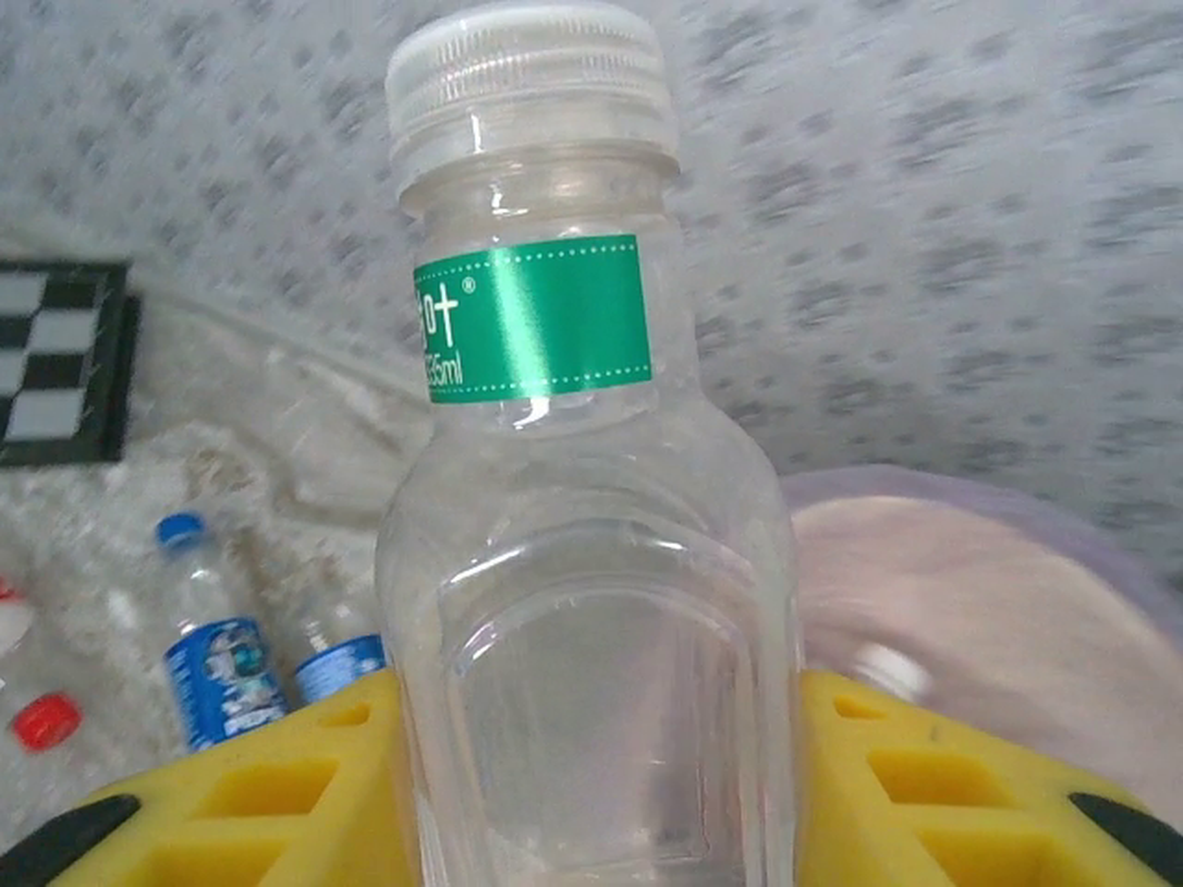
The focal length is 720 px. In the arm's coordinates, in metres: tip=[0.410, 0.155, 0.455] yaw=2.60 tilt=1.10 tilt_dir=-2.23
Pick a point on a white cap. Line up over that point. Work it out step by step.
White cap: at (500, 78)
Going straight down, the gripper lands at: (602, 717)
Offset right in the image ≈ -0.022 m
Offset up in the image ≈ 0.058 m
Image right, in the arm's axes = (cos(yaw), sin(yaw)) = (cos(2.60), sin(2.60)) = (-0.857, 0.516)
Image up, in the arm's axes = (-sin(yaw), cos(yaw)) = (-0.516, -0.857)
Move = offset right × image right + offset up × image up = -0.022 × (-0.857, 0.516) + 0.058 × (-0.516, -0.857) = (-0.011, -0.061) m
New position = tip + move = (0.410, 0.155) + (-0.011, -0.061) = (0.399, 0.094) m
Length of the move = √((-0.011)² + (-0.061)²) = 0.062 m
Already lined up (within 0.02 m)? 0.062 ≥ 0.02, so no
